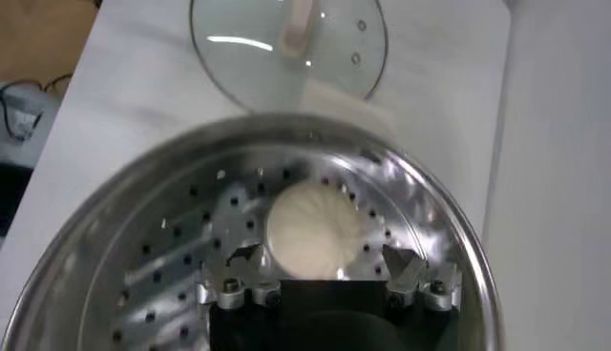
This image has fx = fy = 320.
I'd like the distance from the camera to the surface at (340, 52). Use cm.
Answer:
45.0
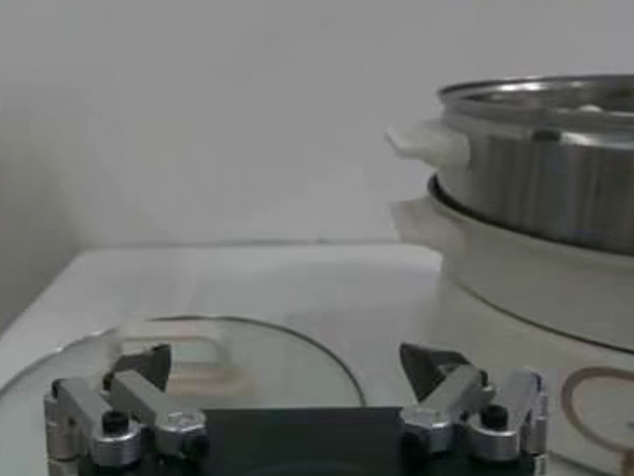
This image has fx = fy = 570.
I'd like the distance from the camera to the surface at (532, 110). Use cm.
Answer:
33.0
